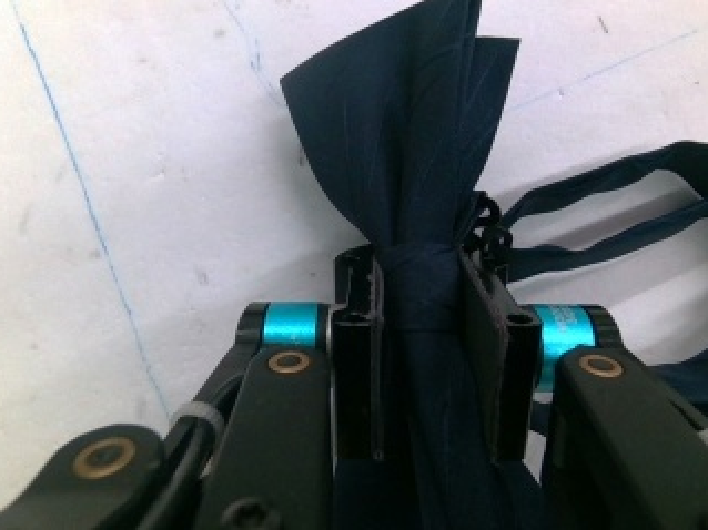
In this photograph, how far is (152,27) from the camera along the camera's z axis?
13.2 cm

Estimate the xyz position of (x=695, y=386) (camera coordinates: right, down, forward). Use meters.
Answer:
(0.065, 0.023, 0.089)

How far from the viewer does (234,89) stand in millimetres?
128

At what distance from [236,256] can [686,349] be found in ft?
0.372

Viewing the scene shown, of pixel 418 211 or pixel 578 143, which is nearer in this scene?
pixel 418 211

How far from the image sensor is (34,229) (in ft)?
0.405

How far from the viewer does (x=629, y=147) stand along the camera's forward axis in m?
0.123

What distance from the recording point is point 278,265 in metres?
0.121

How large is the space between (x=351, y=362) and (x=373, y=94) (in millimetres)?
47

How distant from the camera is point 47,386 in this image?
0.384 feet

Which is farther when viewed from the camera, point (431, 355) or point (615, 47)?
point (615, 47)

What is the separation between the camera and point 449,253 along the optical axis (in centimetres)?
8.2

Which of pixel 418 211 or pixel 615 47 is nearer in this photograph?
pixel 418 211

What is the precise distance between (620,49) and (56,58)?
152 mm

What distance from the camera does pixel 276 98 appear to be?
0.128 m

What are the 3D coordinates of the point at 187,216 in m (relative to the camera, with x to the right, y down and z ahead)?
(-0.042, -0.012, 0.123)
